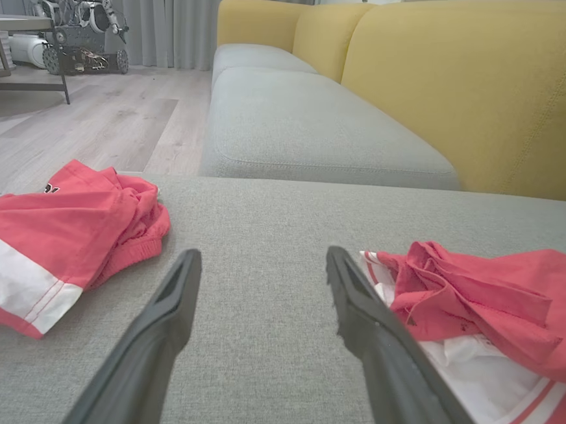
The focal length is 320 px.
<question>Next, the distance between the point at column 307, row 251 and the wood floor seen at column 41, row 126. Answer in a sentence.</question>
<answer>The direct distance between the point at column 307, row 251 and the wood floor seen at column 41, row 126 works out to 182.7 cm.</answer>
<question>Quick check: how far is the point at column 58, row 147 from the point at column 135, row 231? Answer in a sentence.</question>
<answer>A string stretched from the point at column 58, row 147 to the point at column 135, row 231 would measure 142.4 cm.</answer>
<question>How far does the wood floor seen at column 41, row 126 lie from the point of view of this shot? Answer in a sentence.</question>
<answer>The range from the camera to the wood floor seen at column 41, row 126 is 154.2 cm.</answer>
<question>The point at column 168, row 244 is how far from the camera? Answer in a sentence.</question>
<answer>The point at column 168, row 244 sits 29.7 cm from the camera.</answer>
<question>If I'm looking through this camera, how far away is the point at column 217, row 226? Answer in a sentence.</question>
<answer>The point at column 217, row 226 is at a depth of 33.4 cm.</answer>
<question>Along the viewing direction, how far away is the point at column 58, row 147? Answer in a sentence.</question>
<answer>From the look of it, the point at column 58, row 147 is 134.7 cm from the camera.</answer>
